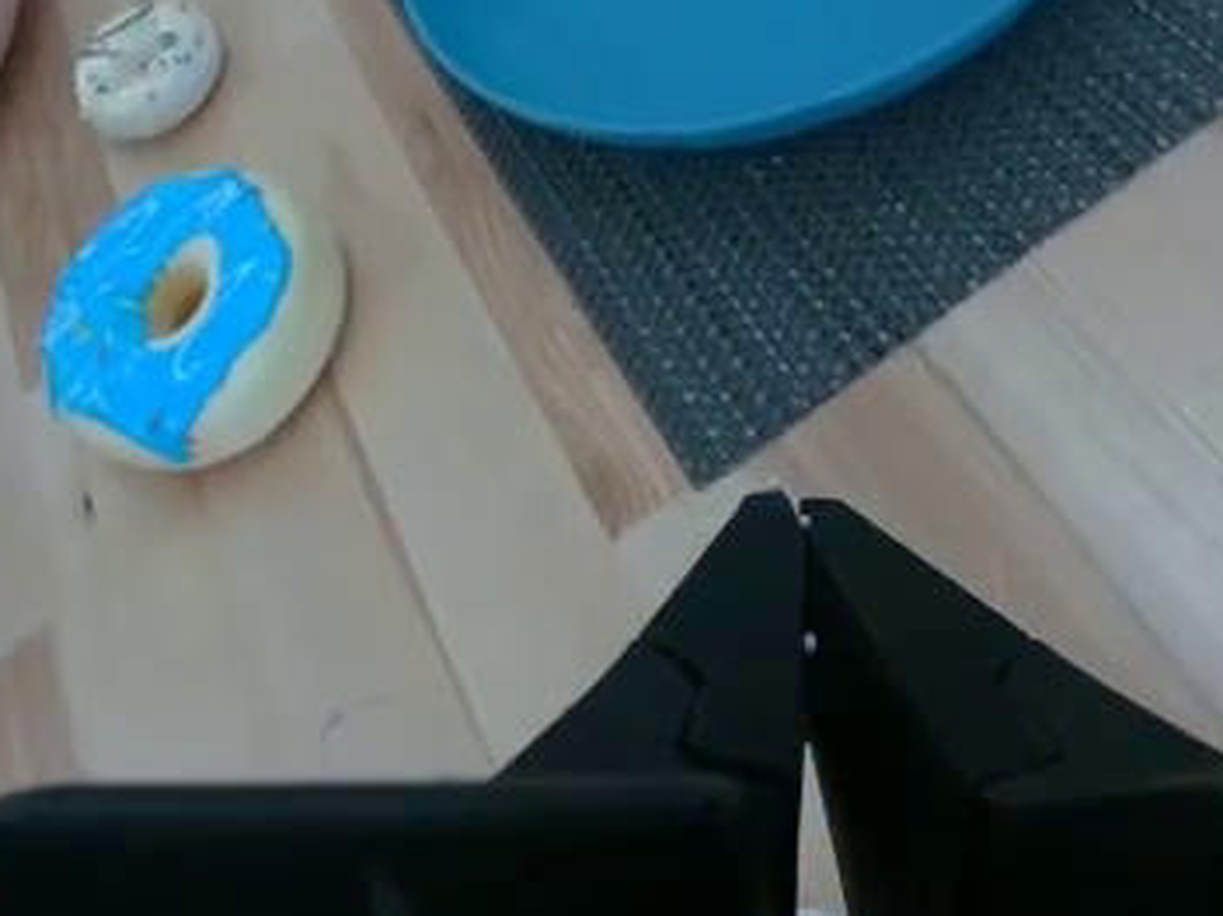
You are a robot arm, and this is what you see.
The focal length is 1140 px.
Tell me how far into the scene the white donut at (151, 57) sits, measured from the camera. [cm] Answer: Approximately 35.2 centimeters
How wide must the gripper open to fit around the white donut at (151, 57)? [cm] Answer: Approximately 4.9 centimeters
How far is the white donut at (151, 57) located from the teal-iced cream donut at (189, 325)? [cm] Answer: Approximately 12.3 centimeters
